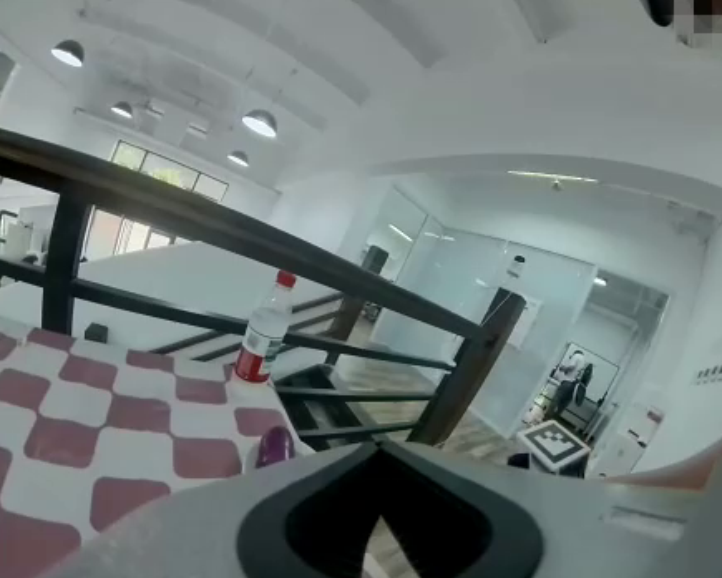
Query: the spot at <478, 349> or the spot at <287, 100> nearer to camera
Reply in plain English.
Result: Of the spot at <478, 349> and the spot at <287, 100>, the lower depth value goes to the spot at <478, 349>.
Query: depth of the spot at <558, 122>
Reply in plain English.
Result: Measured from the camera, the spot at <558, 122> is 1.35 meters away.
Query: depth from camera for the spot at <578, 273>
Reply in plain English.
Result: The estimated depth of the spot at <578, 273> from the camera is 2.67 meters.
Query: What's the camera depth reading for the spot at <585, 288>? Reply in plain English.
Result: The camera sees the spot at <585, 288> at a depth of 2.55 meters.
